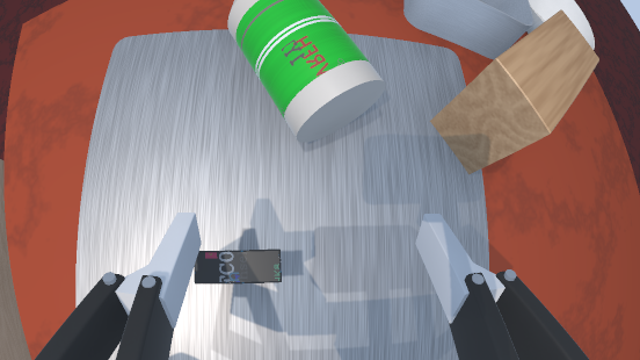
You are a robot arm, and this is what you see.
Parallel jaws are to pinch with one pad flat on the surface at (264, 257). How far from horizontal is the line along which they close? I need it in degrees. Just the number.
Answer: 89
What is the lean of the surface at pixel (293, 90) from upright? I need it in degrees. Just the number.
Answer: 38
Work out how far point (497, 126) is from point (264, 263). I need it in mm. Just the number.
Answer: 162
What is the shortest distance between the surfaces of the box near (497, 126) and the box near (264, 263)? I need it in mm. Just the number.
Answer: 151
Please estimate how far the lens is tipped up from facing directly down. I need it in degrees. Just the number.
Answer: 16
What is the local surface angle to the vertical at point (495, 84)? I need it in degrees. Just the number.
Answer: 0
